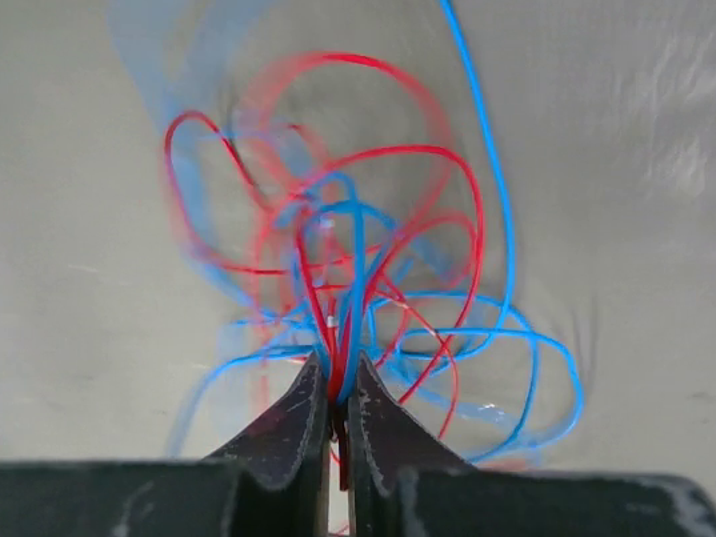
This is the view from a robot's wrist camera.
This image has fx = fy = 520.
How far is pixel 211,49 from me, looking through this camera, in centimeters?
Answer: 18.8 cm
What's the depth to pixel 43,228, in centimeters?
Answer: 25.5 cm
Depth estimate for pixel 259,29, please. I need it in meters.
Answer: 0.180 m
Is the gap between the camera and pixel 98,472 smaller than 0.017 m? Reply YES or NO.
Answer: NO
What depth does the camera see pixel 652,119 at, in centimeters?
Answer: 16.0 cm
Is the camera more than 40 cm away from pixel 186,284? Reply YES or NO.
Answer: NO
